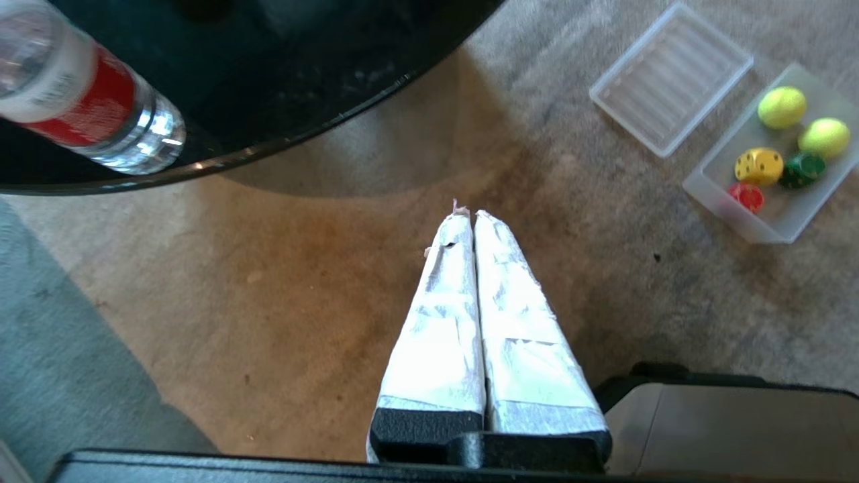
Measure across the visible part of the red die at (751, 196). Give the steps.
Real span ≈ 5.3 cm
Opposite edges: (735, 184), (762, 205)
Span in pixels = sqrt((762 - 735)^2 + (205 - 184)^2) = 34 px
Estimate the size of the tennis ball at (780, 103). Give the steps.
Real span ≈ 6.8 cm
Opposite edges: (773, 89), (791, 125)
Span in pixels = sqrt((791 - 773)^2 + (125 - 89)^2) = 40 px
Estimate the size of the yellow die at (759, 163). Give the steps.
Real span ≈ 6.1 cm
Opposite edges: (759, 148), (759, 185)
Span in pixels = 185 - 148 = 37 px
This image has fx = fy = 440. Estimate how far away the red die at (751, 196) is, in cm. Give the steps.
Distance = focal length * real span / span in pixels = 440 * 5.3 / 34 = 68.6 cm
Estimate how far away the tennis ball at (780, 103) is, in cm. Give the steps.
Distance = focal length * real span / span in pixels = 440 * 6.8 / 40 = 74.8 cm
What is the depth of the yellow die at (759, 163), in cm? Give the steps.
Distance = focal length * real span / span in pixels = 440 * 6.1 / 37 = 72.5 cm
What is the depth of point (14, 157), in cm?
32.7
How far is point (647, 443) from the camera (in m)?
0.461
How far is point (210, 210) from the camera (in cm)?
76.2
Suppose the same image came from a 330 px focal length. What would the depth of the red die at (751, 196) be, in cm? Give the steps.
Distance = focal length * real span / span in pixels = 330 * 5.3 / 34 = 51.4 cm
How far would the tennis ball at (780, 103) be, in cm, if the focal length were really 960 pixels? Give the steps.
Distance = focal length * real span / span in pixels = 960 * 6.8 / 40 = 163.2 cm
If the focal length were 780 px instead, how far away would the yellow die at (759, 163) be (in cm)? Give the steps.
Distance = focal length * real span / span in pixels = 780 * 6.1 / 37 = 128.6 cm
